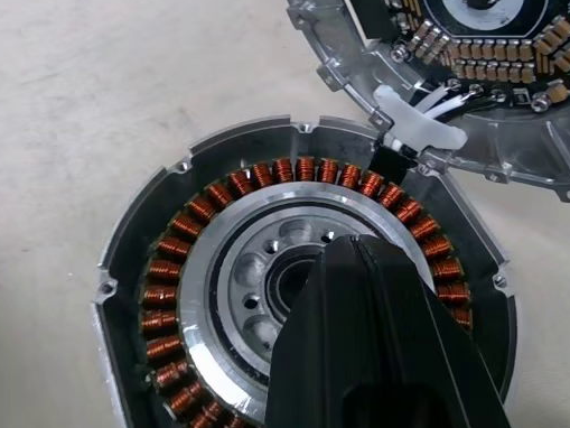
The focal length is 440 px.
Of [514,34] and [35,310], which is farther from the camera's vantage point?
[35,310]

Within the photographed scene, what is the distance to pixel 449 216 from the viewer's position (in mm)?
114

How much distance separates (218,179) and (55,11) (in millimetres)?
113

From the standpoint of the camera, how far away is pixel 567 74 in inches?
3.08

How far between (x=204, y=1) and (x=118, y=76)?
1.98 inches

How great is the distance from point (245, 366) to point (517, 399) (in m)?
0.08

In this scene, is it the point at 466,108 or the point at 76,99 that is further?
the point at 76,99

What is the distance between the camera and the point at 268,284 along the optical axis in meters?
0.10

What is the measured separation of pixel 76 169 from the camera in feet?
0.46

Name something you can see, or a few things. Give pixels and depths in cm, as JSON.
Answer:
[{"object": "motor housing", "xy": [175, 303], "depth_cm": 10.3}, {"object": "lid", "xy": [318, 34], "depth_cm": 10.7}]

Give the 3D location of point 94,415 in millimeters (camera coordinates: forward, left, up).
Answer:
(111, 47, -50)

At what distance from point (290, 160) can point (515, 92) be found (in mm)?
59

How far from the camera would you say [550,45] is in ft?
0.25

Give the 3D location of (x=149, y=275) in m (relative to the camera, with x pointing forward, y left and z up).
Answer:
(0.106, 0.032, -0.014)

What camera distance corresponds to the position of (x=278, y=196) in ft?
0.38

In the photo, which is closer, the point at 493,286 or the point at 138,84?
the point at 493,286

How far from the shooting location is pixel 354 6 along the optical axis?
0.10m

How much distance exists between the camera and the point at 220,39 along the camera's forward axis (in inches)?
6.68
